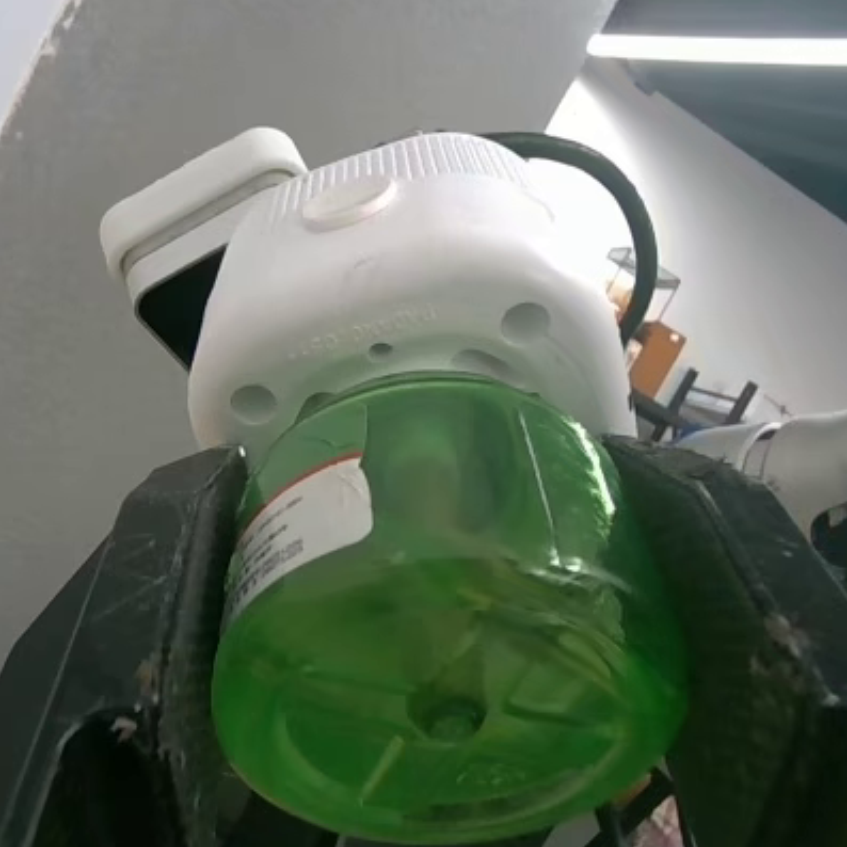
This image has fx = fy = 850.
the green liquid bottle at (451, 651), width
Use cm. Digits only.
3.9

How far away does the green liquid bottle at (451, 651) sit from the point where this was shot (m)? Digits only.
0.072

